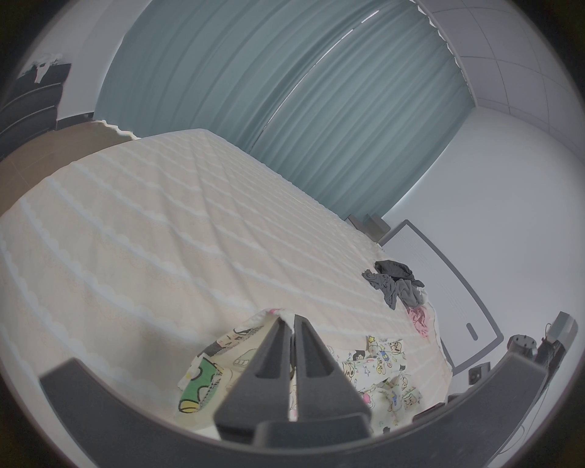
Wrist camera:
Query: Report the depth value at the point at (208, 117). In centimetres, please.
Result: 97.9
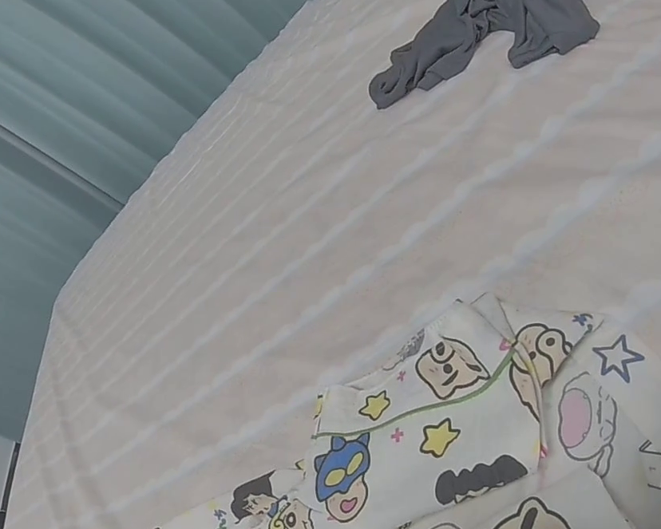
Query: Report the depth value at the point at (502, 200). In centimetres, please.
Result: 32.5
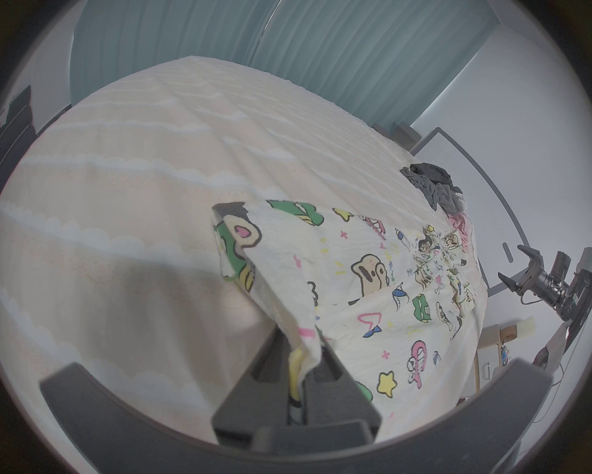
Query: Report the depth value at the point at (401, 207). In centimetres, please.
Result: 31.8
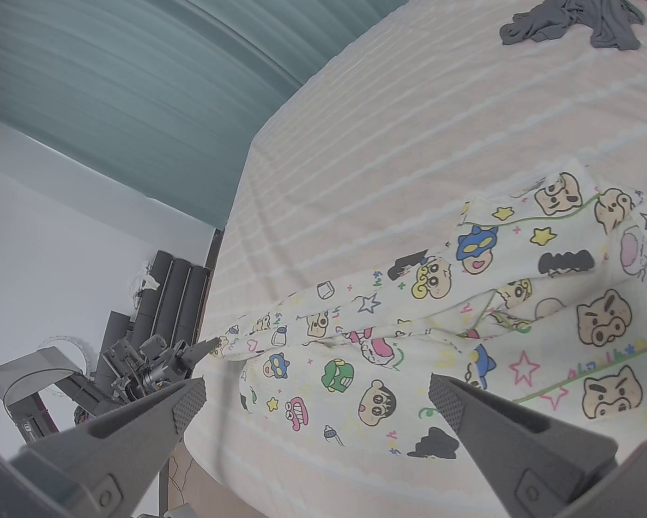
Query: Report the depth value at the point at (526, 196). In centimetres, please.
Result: 20.0
